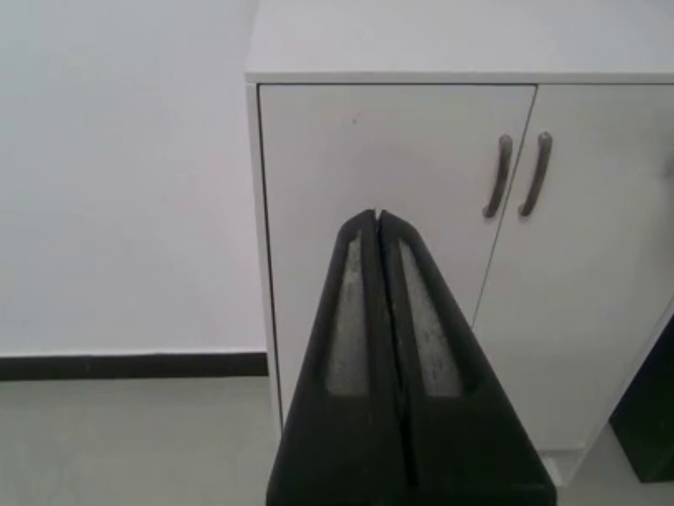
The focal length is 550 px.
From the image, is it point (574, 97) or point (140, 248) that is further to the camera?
point (140, 248)

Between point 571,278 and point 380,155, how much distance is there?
25.5 cm

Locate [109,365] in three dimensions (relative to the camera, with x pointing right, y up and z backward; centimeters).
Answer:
(-40.0, -19.7, -95.1)

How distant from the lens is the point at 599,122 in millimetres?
441

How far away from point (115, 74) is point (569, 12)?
0.498 meters

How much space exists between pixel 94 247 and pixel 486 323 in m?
0.562

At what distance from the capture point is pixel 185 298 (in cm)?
87.2

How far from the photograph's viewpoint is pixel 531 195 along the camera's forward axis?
18.84 inches

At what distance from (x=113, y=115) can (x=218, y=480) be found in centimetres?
57.0

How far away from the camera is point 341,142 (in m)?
0.430

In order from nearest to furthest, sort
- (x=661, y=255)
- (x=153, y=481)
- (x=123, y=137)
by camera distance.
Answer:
(x=661, y=255) → (x=123, y=137) → (x=153, y=481)

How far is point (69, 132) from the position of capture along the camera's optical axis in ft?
2.221

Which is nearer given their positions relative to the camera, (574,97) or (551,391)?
(574,97)

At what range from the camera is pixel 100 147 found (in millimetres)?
693

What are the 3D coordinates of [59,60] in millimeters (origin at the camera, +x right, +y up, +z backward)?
(-319, 220, -621)

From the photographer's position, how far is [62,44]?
1.998ft

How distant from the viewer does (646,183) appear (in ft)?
1.587

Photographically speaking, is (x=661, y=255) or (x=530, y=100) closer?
(x=530, y=100)

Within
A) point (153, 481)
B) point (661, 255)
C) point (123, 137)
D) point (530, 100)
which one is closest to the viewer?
point (530, 100)

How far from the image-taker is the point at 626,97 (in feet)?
1.403

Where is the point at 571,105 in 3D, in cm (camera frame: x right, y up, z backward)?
(18.4, 11.5, -42.9)

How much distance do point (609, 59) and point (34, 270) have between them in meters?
0.796

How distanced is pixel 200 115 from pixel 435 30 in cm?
32.5
